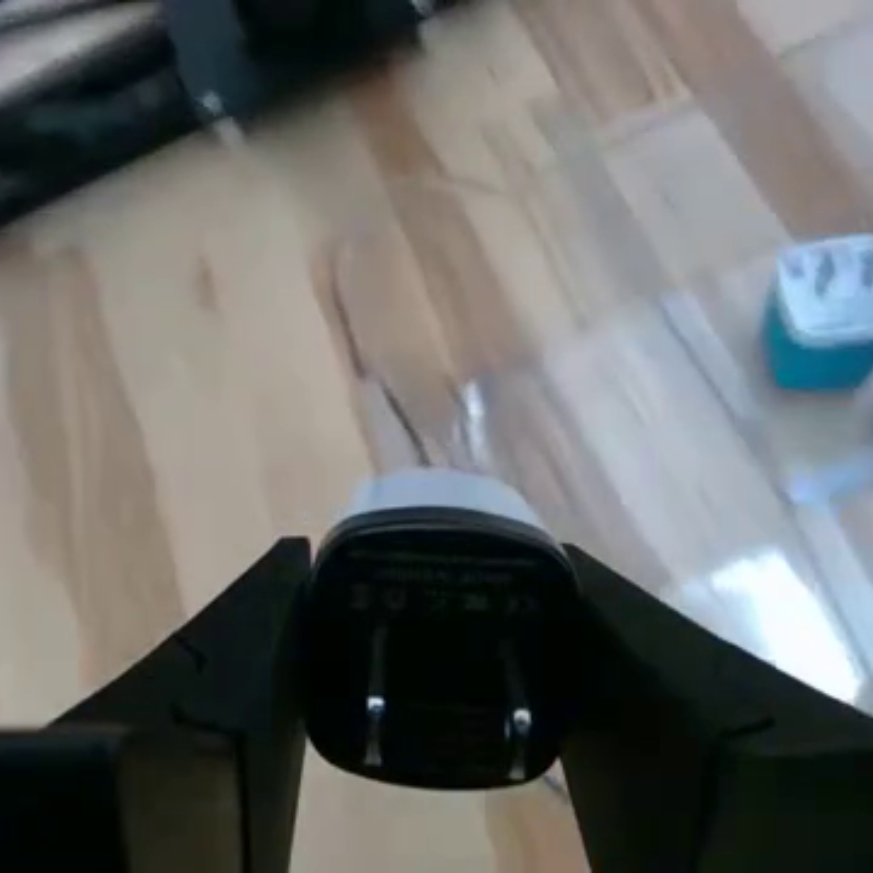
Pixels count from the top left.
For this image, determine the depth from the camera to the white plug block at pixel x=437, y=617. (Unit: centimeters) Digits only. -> 8.0
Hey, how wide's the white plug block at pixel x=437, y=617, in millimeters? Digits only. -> 30
